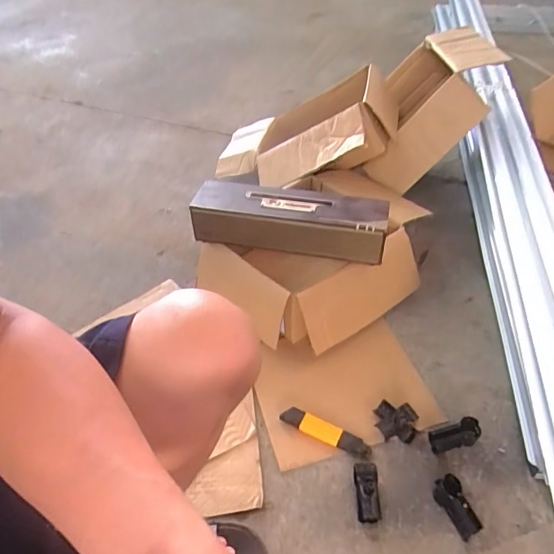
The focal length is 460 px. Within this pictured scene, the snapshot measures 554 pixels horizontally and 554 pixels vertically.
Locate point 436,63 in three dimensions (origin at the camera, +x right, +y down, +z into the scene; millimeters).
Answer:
(486, -651, 1389)

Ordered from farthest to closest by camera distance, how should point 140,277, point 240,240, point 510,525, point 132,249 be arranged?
point 132,249 → point 140,277 → point 240,240 → point 510,525

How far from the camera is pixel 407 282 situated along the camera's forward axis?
37.80 inches

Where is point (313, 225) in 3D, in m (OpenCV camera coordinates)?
(0.069, -0.096, 0.851)

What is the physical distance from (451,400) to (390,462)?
0.176 meters

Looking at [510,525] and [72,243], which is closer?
[510,525]

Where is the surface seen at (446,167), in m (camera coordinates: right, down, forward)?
(0.542, -0.349, 1.461)

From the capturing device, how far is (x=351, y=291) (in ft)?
2.813

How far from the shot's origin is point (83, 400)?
0.305 metres

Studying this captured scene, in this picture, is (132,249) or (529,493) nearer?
(529,493)

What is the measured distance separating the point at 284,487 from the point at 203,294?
0.417 meters

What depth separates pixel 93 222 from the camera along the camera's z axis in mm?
1278

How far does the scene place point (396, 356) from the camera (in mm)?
814

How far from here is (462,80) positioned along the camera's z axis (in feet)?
3.822

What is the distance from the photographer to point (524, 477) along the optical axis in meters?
0.715

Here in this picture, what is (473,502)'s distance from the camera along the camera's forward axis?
692 millimetres

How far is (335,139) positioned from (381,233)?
0.336 m

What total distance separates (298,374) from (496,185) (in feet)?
2.189

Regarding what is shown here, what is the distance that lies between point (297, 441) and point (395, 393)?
0.610ft

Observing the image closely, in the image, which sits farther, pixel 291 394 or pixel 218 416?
pixel 291 394

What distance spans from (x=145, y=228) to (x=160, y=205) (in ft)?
0.345

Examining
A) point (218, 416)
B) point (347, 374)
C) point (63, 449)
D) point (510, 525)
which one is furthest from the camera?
point (347, 374)

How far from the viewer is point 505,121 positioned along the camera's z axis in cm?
119.5
